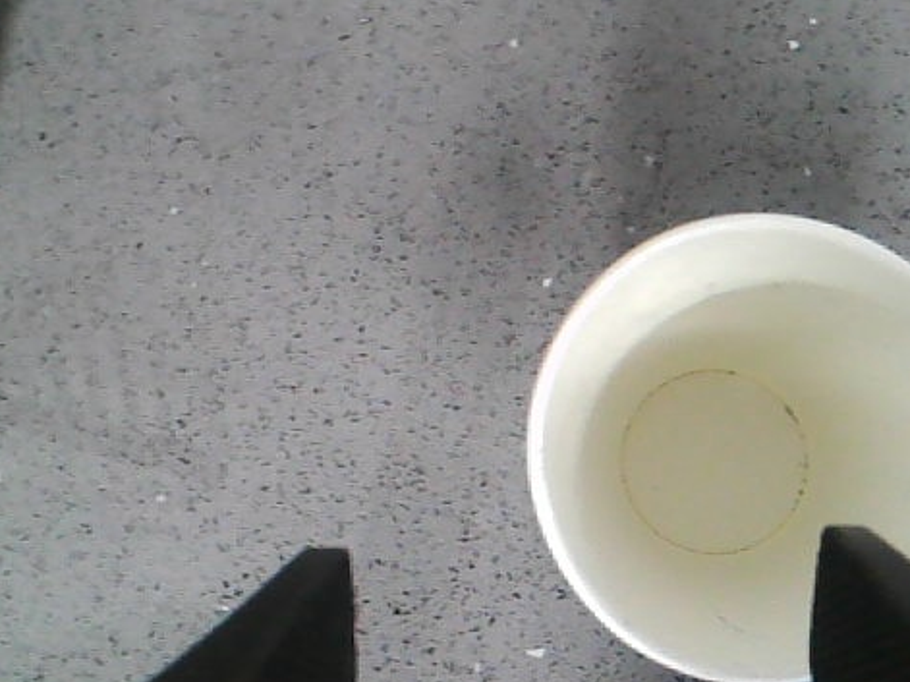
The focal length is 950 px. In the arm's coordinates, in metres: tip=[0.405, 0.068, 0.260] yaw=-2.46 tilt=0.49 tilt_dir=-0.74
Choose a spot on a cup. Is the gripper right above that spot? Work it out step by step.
Cup: pixel (762, 381)
Spot straight below the gripper: (602, 544)
Error right in the image ≈ 0.047 m
Error up in the image ≈ 0.042 m
Image right, in the arm's axes = (cos(yaw), sin(yaw)) = (cos(-2.46), sin(-2.46)) = (-0.777, -0.630)
Image up, in the arm's axes = (-sin(yaw), cos(yaw)) = (0.630, -0.777)
Move = error right * image right + error up * image up = 0.047 * (-0.777, -0.630) + 0.042 * (0.630, -0.777) = (-0.010, -0.062) m
New position = tip + move = (0.405, 0.068) + (-0.010, -0.062) = (0.395, 0.006) m
Distance to move = sqrt((-0.010)^2 + (-0.062)^2) = 0.063 m
Lined up (within 0.02 m)? 0.063 >= 0.02, so no
